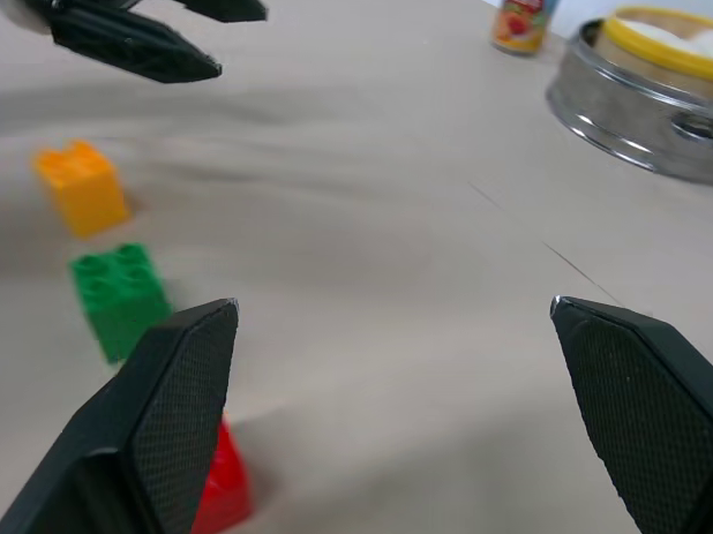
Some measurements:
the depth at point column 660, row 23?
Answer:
434 mm
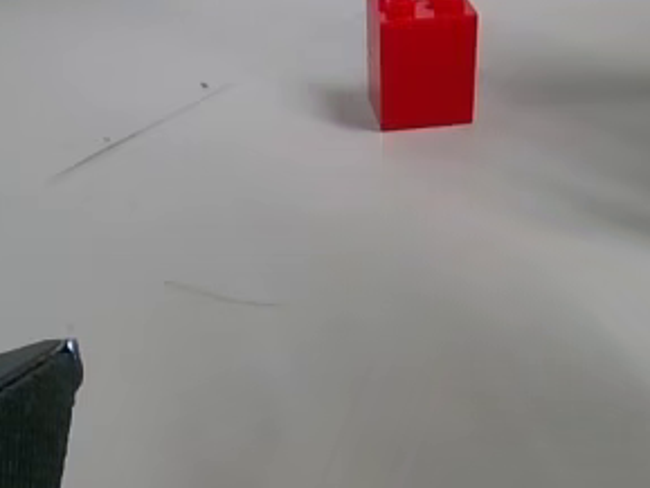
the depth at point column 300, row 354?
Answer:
207 mm
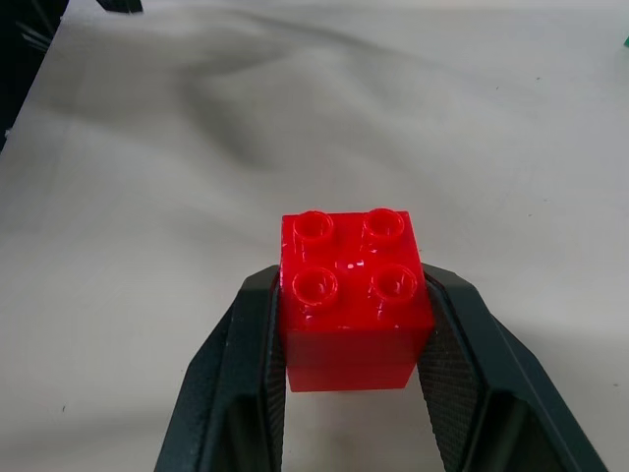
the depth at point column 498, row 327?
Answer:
66 mm
